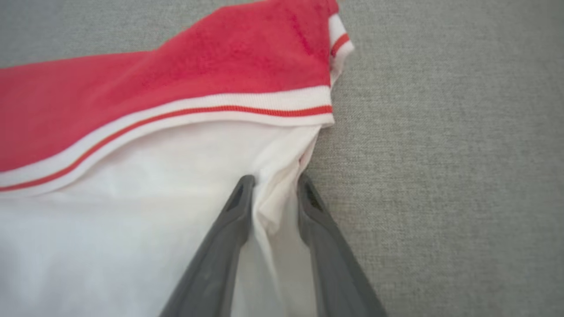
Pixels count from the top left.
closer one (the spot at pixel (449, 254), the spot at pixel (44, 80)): spot at pixel (449, 254)
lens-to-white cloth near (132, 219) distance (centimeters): 9
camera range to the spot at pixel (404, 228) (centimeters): 9
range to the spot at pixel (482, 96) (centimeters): 11
